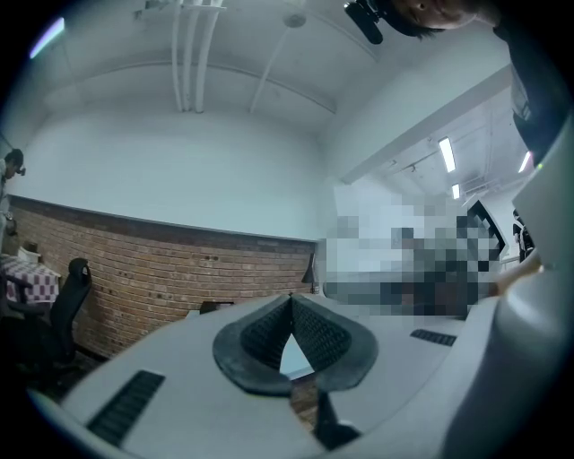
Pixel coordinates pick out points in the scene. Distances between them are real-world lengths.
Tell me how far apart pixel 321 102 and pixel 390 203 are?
2195mm

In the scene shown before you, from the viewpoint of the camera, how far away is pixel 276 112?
1.54 metres

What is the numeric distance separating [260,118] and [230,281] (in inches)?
77.10

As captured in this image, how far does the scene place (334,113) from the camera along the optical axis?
59.19 inches

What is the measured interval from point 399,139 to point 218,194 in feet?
5.42

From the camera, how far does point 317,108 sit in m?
1.48

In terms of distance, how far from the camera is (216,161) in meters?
1.12

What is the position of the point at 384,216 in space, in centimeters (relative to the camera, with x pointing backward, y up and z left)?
(-205.4, 19.0, -166.0)

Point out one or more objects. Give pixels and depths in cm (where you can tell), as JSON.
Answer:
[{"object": "brick wall", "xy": [171, 269], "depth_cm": 87.3}, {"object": "ceiling", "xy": [224, 71]}]

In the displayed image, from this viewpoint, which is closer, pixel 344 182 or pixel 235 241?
pixel 235 241

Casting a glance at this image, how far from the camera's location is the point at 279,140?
1.52 meters

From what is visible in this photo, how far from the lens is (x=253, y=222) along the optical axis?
3.735 ft

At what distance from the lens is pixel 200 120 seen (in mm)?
1135

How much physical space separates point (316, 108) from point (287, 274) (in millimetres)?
2129

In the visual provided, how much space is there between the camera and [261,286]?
3.805 feet

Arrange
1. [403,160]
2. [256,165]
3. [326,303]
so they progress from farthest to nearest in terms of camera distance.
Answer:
[403,160]
[256,165]
[326,303]

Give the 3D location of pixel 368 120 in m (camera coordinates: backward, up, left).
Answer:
(-1.101, 1.144, -0.856)

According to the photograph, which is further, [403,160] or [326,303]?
[403,160]
